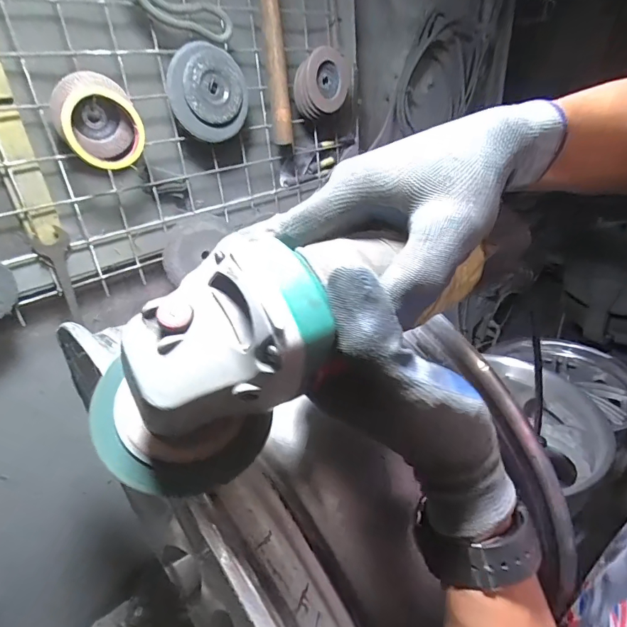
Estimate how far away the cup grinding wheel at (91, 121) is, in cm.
51.8
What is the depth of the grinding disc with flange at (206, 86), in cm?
59.6
